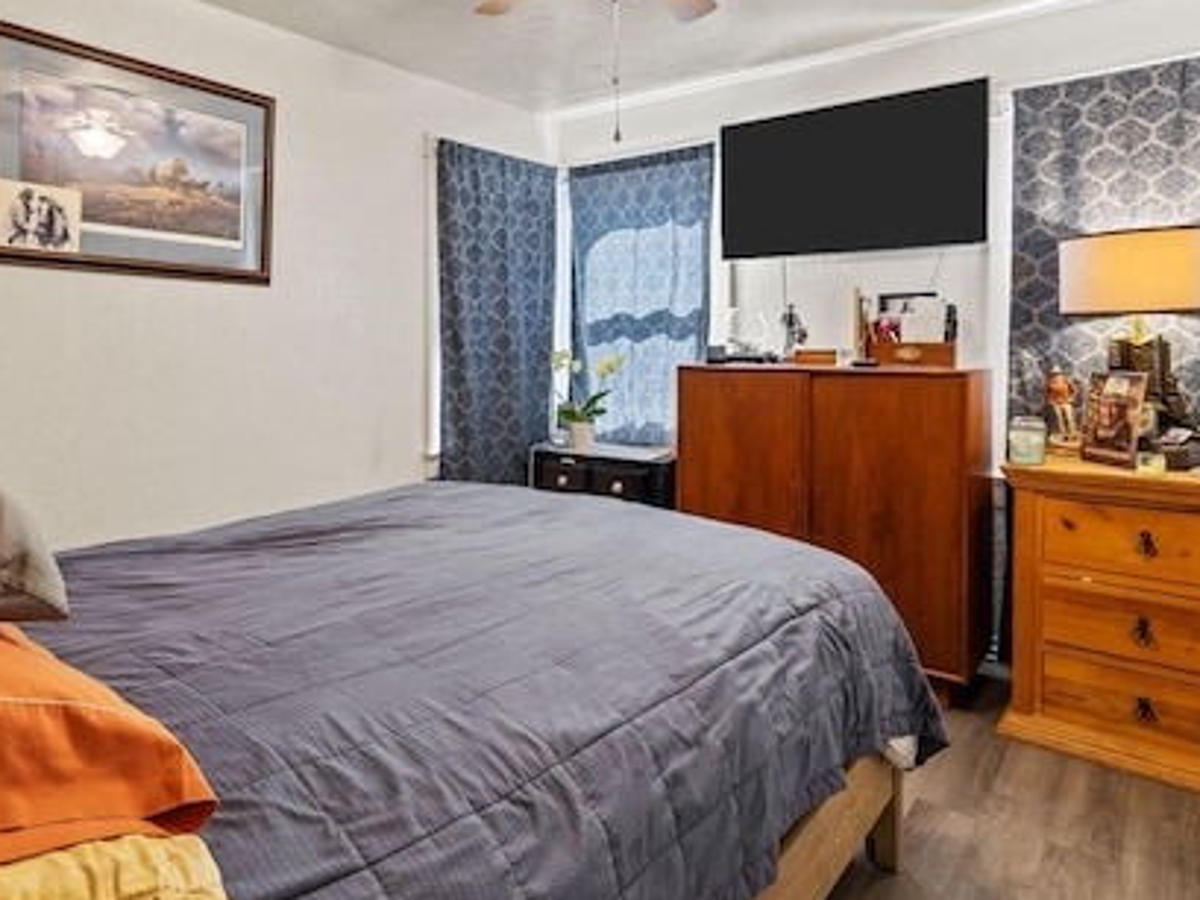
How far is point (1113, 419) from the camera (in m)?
2.777
